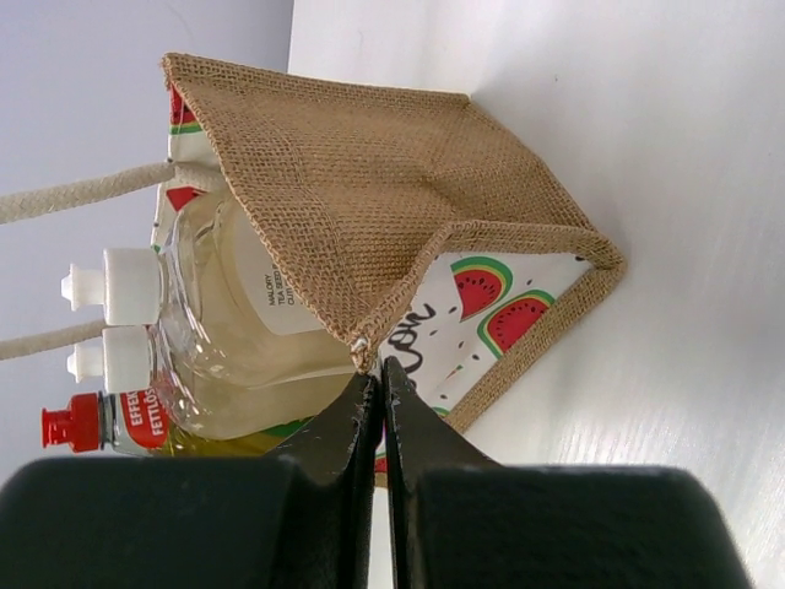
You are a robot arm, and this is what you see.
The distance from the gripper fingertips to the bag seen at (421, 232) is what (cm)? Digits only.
4.3
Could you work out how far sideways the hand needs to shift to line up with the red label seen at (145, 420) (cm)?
left by 10.9
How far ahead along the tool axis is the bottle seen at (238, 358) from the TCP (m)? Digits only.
0.028
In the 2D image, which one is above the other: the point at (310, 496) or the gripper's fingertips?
the gripper's fingertips
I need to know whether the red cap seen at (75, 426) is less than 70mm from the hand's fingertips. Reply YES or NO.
NO
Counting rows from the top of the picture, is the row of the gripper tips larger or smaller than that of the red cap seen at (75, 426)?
smaller
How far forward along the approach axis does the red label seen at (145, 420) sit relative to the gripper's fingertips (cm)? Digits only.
1.7
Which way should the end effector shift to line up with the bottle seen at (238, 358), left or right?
left
